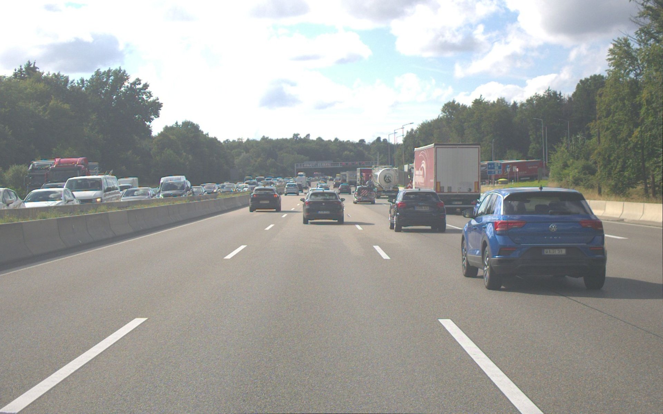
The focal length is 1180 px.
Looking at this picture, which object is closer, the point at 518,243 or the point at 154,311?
the point at 154,311

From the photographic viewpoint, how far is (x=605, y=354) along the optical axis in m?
10.8

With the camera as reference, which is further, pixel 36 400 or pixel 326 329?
pixel 326 329

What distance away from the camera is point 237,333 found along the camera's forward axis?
12.5 meters

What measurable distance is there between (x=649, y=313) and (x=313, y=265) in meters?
9.89

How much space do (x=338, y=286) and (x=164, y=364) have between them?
8.35 metres

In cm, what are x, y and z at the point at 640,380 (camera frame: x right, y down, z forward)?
(248, 140, 942)

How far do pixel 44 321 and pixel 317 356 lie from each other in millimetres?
4399

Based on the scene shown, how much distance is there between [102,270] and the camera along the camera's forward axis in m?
21.9

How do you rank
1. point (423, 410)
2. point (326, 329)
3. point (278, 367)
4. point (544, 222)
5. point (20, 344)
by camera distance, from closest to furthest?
1. point (423, 410)
2. point (278, 367)
3. point (20, 344)
4. point (326, 329)
5. point (544, 222)

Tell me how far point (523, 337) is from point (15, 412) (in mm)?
5976

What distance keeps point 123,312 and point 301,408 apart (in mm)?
6825

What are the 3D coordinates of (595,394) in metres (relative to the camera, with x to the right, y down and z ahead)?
(1.98, 1.42, 8.82)

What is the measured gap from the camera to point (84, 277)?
19951 millimetres

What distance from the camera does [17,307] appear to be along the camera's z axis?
15.1 metres

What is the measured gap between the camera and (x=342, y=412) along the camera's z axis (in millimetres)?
8158

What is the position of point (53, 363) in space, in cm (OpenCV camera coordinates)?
(-240, 139, 1029)

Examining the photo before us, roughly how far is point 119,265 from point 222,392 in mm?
14934

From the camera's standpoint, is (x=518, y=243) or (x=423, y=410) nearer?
(x=423, y=410)

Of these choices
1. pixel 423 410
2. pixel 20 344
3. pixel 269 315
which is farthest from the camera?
pixel 269 315

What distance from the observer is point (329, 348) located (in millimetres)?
11465

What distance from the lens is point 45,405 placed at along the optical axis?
818cm

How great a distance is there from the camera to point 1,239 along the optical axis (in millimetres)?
23322
